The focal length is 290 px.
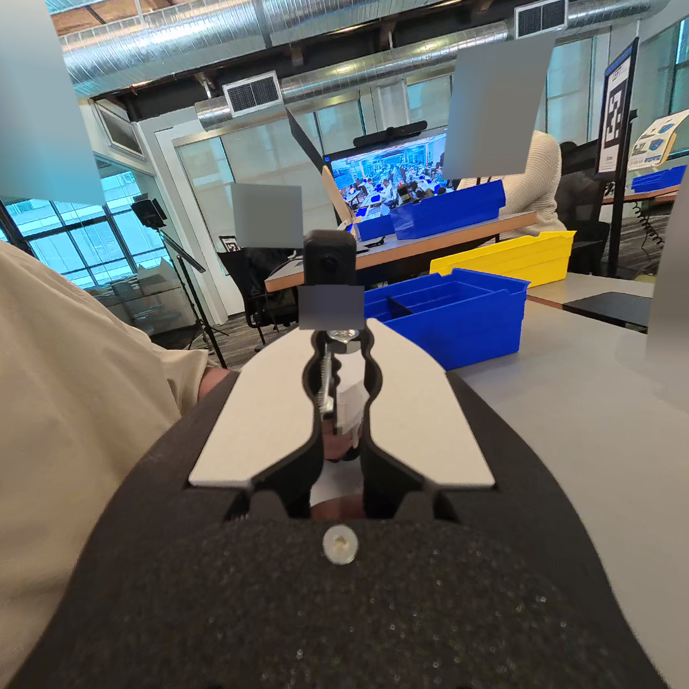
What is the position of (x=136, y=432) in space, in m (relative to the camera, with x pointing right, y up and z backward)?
(-0.213, -0.091, -0.297)

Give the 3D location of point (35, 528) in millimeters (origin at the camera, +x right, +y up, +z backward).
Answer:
(-226, -134, -211)

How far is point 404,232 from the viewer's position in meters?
0.944

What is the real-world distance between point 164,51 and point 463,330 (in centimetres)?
379.4

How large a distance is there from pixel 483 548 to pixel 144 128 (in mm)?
5370

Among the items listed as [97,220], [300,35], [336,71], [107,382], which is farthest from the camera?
[97,220]

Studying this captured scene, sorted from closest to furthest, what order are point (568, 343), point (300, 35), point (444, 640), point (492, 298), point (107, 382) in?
point (444, 640), point (107, 382), point (492, 298), point (568, 343), point (300, 35)

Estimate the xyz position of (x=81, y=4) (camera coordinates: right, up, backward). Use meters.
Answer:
(-1.849, 2.393, -2.037)

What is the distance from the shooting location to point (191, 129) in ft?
12.677

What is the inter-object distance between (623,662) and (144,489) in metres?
0.085

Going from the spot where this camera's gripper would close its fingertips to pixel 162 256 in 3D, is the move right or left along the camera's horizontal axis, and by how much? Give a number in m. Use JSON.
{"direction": "left", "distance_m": 2.734}

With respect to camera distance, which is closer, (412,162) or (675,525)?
(675,525)

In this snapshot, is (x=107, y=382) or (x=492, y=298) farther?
(x=492, y=298)

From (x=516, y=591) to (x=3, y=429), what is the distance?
12.81 inches

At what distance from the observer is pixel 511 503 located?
0.059 metres

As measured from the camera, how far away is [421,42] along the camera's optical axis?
3.625 m

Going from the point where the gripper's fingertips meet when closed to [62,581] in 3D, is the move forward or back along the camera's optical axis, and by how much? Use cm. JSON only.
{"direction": "forward", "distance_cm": 7.1}

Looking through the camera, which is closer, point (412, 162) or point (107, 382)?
point (107, 382)

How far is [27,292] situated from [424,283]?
0.547 metres

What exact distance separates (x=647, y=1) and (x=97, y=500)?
703.6 centimetres

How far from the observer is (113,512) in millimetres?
57

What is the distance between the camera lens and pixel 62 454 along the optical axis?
23.9 centimetres

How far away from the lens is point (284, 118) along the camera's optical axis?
4.117 meters

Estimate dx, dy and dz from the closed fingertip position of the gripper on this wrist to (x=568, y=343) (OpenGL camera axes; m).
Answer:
(0.317, -0.009, -0.265)

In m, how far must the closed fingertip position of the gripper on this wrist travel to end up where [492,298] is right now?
0.304

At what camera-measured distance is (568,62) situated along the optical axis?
4.277 meters

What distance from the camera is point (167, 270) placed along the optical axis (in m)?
4.259
